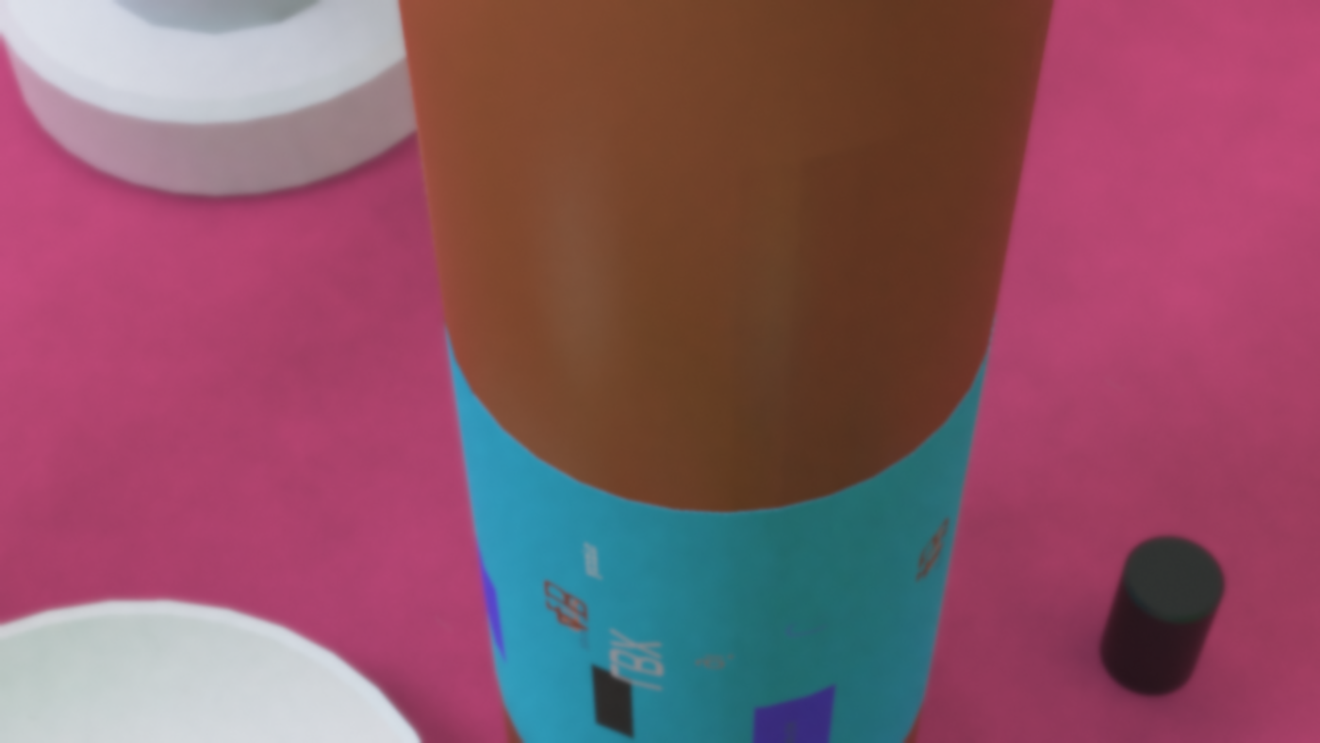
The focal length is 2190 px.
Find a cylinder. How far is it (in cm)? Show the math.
Position in the image: (1161, 615)
Opposite edges: (1113, 600), (1208, 631)
Span in pixels = √((1208 − 1113)² + (631 − 600)²) = 100 px
Real span ≈ 2.0 cm
Depth = focal length × real span / span in pixels = 2190 × 2.0 / 100 = 43.8 cm
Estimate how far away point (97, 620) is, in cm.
45.5
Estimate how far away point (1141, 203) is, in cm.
56.0
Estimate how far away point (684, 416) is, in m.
0.30
